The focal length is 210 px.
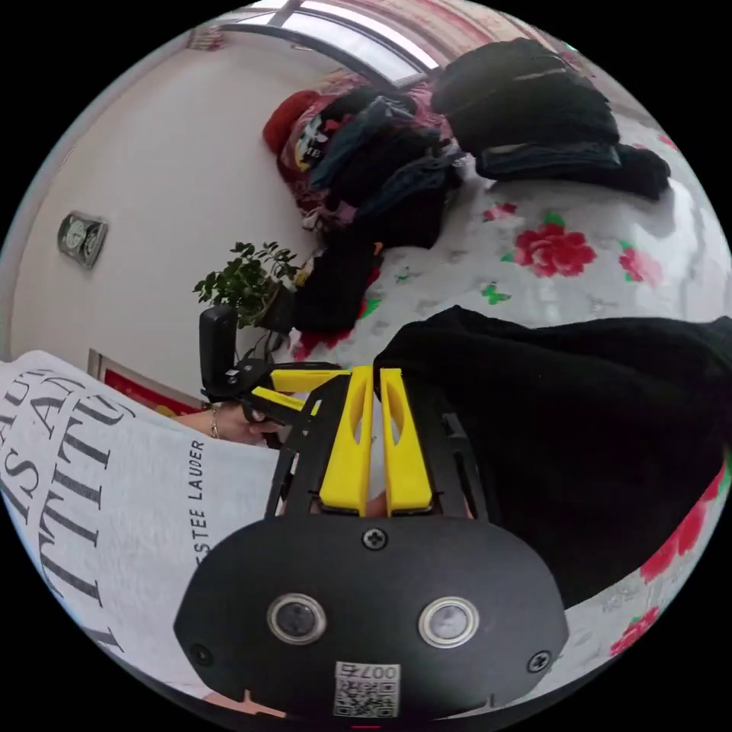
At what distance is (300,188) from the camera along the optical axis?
1047 millimetres

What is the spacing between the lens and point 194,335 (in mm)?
901

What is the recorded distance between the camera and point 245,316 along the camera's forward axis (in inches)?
34.05

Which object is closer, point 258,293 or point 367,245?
point 367,245

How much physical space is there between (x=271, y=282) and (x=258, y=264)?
125 millimetres

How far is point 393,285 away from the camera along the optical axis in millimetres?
586

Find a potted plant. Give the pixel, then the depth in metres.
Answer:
(252, 286), 0.876 metres

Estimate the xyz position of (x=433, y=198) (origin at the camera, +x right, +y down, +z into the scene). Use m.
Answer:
(0.200, -0.506, 0.488)

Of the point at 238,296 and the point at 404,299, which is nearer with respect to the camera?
the point at 404,299

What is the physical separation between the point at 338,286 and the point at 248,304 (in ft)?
1.713

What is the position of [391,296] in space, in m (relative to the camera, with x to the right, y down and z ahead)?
(0.073, -0.207, 0.570)

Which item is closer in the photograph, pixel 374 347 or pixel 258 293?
pixel 374 347

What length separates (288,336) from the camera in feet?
3.391

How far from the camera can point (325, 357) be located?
2.326ft

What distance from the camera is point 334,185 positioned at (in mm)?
568

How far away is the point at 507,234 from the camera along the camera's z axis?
0.360 metres

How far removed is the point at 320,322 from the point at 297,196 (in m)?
1.158

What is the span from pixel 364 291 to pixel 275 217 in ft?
3.400
